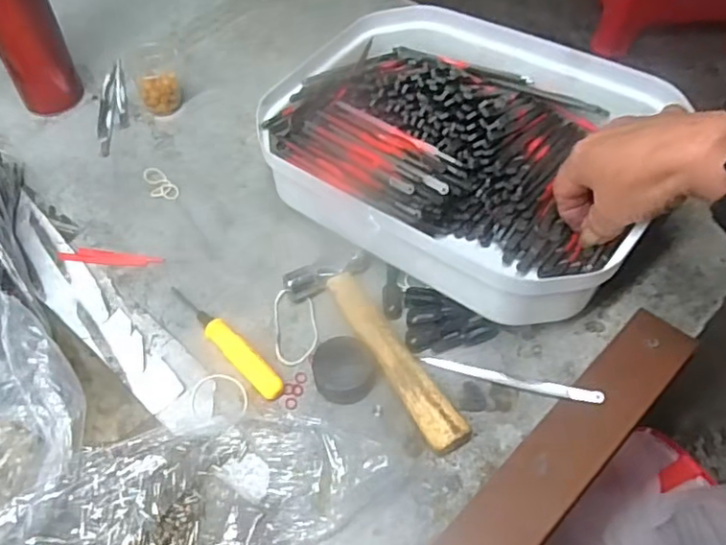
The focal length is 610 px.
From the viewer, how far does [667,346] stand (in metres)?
0.412

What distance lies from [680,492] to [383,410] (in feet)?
1.915

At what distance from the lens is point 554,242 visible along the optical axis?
1.468 feet

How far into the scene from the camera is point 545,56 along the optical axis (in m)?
0.494

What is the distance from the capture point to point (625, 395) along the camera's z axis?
1.284 feet

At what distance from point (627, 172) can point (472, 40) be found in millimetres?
213

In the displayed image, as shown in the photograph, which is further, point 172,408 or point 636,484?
point 636,484

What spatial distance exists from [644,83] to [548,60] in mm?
71

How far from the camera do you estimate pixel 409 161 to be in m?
0.431

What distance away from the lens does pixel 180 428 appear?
37.2 cm

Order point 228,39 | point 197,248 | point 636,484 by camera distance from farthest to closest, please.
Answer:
1. point 636,484
2. point 228,39
3. point 197,248

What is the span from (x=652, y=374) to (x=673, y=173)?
13.4 centimetres

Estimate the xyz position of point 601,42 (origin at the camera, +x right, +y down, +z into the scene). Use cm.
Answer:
(61.6, -60.3, 170.0)

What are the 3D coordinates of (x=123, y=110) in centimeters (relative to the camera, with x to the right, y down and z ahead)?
(-22.8, -15.4, 55.7)

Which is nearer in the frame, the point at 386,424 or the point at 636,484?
the point at 386,424

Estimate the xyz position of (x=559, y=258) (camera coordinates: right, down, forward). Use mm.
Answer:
(133, -10, 442)

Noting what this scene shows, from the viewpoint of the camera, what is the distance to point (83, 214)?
48.5cm

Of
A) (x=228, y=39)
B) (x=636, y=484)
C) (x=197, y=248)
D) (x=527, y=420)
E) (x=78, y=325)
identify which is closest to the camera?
(x=527, y=420)

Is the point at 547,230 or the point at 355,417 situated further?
the point at 547,230

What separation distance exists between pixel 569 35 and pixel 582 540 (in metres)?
1.341

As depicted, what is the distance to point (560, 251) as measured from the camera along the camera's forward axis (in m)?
0.444

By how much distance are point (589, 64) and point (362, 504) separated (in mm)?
357

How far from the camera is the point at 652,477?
846 mm
